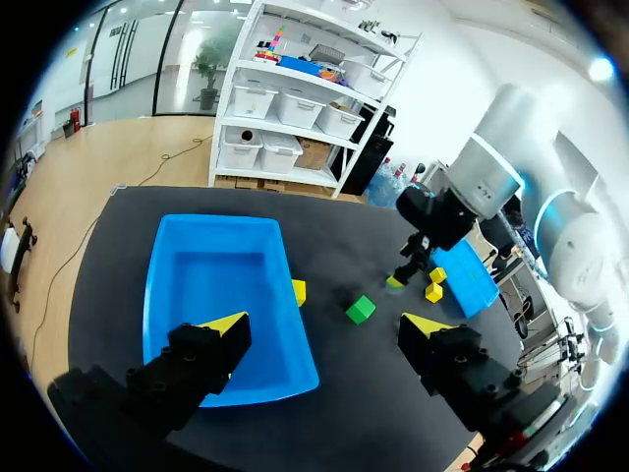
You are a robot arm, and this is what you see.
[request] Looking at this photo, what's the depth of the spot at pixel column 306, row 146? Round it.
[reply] Around 63 in.
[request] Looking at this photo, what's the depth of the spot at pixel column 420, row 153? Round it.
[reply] Around 92 in.
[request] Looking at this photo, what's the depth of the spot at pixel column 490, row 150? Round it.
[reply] Around 7 in.
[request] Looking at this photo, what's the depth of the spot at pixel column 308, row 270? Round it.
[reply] Around 14 in.
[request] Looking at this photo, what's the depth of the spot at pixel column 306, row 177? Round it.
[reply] Around 67 in.
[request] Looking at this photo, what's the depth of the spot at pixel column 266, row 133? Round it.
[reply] Around 57 in.
